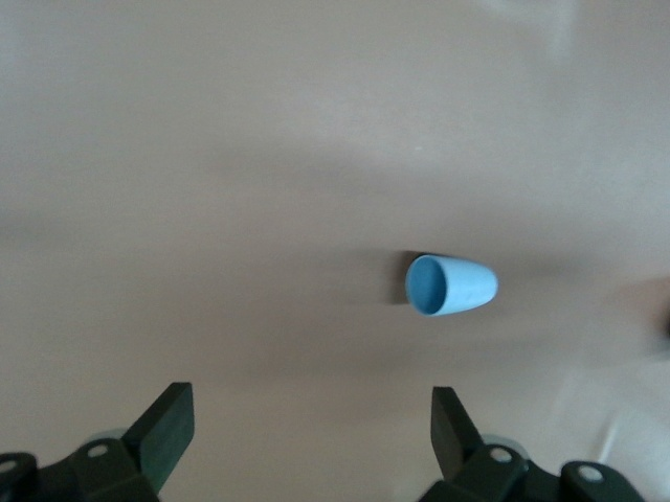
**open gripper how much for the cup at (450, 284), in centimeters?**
7.4 cm.

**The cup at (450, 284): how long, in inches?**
4.9 in.

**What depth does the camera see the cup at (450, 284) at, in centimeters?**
48.4 cm.

